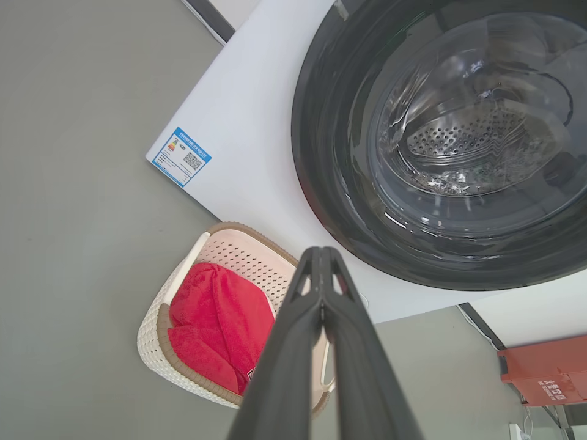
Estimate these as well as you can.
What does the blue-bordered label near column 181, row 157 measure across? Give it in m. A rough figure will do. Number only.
0.07
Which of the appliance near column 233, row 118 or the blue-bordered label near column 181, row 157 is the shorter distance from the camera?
appliance
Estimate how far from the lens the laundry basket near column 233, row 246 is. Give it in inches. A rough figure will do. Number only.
20
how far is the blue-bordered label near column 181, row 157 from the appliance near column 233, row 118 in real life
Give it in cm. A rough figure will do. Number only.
15
